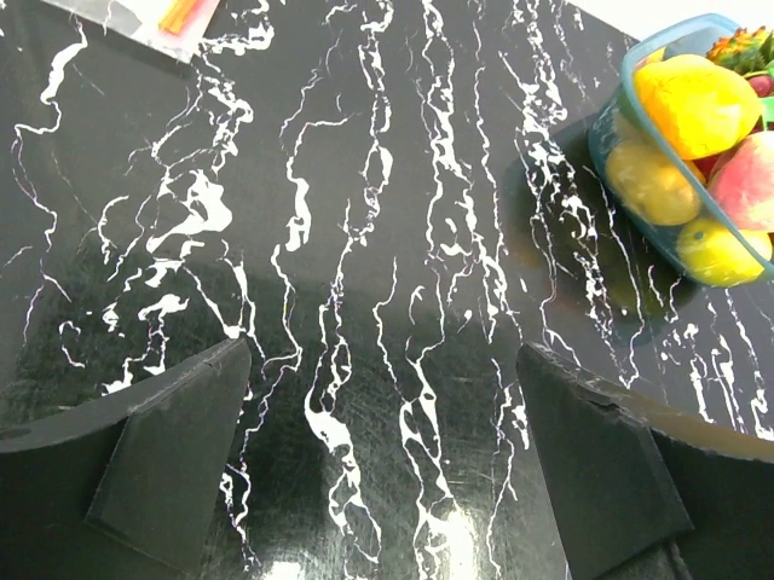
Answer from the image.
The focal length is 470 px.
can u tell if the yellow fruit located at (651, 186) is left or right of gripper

Easy: right.

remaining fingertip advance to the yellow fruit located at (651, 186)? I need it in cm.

Looks like 24.1 cm.

